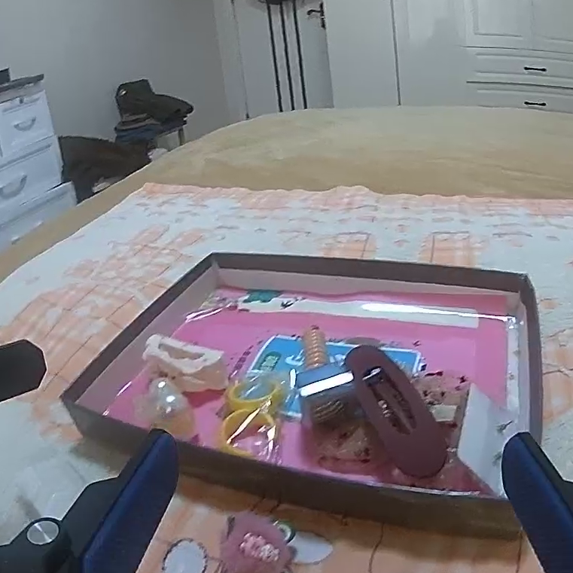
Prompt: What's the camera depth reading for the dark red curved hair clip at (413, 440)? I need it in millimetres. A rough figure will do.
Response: 242

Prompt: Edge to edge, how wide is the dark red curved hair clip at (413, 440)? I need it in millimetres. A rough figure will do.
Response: 32

